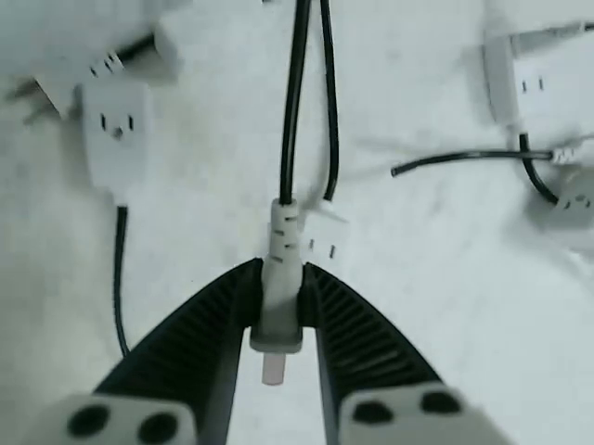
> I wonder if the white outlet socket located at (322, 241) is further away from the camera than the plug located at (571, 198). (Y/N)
N.
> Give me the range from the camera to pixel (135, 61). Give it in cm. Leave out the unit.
22.1
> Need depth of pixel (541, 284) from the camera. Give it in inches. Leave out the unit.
10.8
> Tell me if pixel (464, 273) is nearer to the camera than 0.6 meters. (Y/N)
Y.
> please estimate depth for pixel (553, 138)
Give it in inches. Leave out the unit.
10.9
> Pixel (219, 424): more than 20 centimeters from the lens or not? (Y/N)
N.
